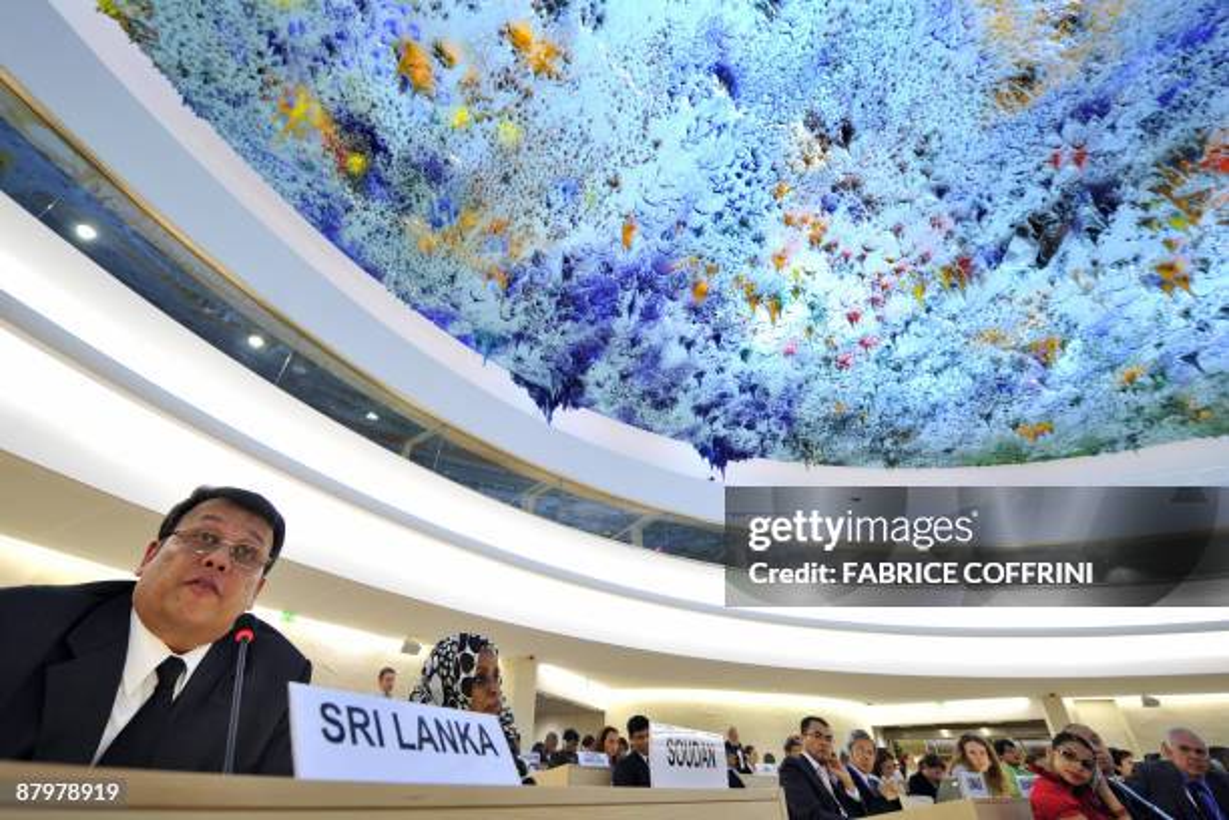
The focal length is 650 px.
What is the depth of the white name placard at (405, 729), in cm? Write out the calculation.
Opposite edges: (290, 731), (506, 740)
True size across the line of sight: about 27.8 cm
Size in pixels = sqrt((506 - 290)^2 + (740 - 731)^2) = 216 px
Depth = focal length * true size / size in pixels = 650 * 27.8 / 216 = 83.7 cm
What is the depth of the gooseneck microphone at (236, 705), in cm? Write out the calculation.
Opposite edges: (244, 625), (232, 773)
True size across the line of sight: about 24.9 cm
Size in pixels = sqrt((244 - 232)^2 + (773 - 625)^2) = 148 px
Depth = focal length * true size / size in pixels = 650 * 24.9 / 148 = 109.4 cm
